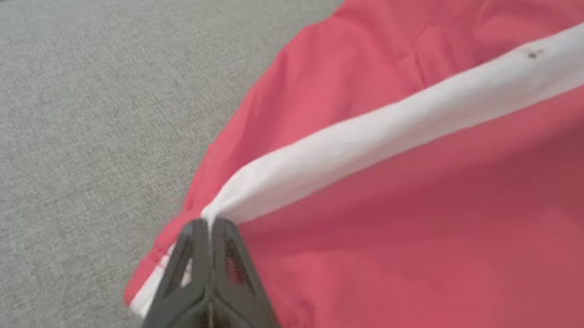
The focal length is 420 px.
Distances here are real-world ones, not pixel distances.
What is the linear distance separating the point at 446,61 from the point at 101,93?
16.9 centimetres

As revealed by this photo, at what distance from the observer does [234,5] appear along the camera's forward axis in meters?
0.284

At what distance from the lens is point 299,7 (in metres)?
0.291

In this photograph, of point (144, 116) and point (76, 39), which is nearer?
point (144, 116)

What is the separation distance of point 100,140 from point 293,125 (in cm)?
8.7

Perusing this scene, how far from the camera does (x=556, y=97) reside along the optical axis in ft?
0.502

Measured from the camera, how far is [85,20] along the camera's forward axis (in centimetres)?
25.2

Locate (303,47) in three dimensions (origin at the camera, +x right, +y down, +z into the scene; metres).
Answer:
(0.005, -0.061, 0.228)

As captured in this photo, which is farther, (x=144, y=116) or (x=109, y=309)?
(x=144, y=116)

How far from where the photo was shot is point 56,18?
251 millimetres

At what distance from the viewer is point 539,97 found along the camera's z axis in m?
0.151

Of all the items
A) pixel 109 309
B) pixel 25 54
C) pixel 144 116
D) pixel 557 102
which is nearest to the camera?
pixel 109 309

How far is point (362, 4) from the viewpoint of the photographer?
0.820 ft

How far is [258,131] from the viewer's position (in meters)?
0.177

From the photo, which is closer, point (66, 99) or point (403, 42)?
point (66, 99)

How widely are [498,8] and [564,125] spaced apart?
0.106m

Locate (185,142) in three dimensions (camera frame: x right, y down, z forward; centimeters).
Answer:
(-4.9, -1.0, 18.8)

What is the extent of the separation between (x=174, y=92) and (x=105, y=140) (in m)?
0.047

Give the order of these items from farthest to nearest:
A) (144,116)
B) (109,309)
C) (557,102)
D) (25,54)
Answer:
(25,54)
(144,116)
(557,102)
(109,309)

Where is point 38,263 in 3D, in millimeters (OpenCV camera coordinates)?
(-91, 36, 135)

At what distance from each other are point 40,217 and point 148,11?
17.0 centimetres

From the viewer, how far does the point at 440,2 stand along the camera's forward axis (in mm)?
245

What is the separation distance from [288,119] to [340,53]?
5.8 cm
